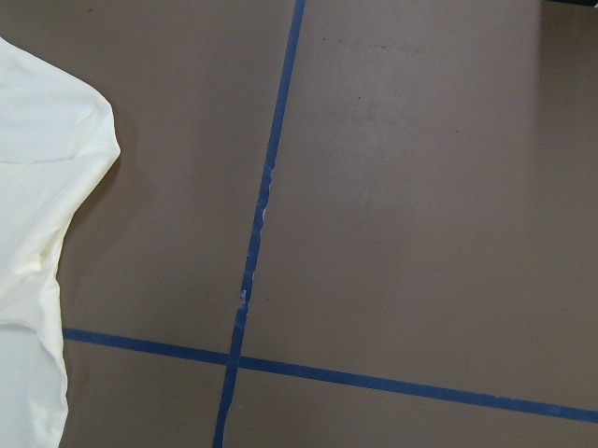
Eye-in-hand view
Query: Where along the depth axis is the spot at pixel (319,106), counting from the camera? (Unit: inches) Round it. Tell me briefly.
Result: Depth: 17 in.
Query: Quick one: depth of the spot at pixel (505,375)? (Unit: inches) Round it. Tell me briefly.
Result: Depth: 15 in.
Query: What distance is the spot at pixel (11,14) from the camera at? (Unit: inches) Round it. Tell me briefly.
Result: Around 18 in.
Query: i need the depth for the spot at pixel (153,357)
(Unit: inches) Round it. Tell me briefly.
Result: About 15 in from the camera.
Query: Distance, the spot at pixel (319,106) to the spot at pixel (68,367)? (Unit: inches) Round it. Tell me briefly.
Result: About 13 in apart.
Query: camera to the spot at pixel (68,367) distance pls
(Unit: inches) Round it. Tell me briefly.
Result: Its depth is about 15 in.
Query: how about the spot at pixel (110,343), is it farther than 26 in from the camera
Result: No.
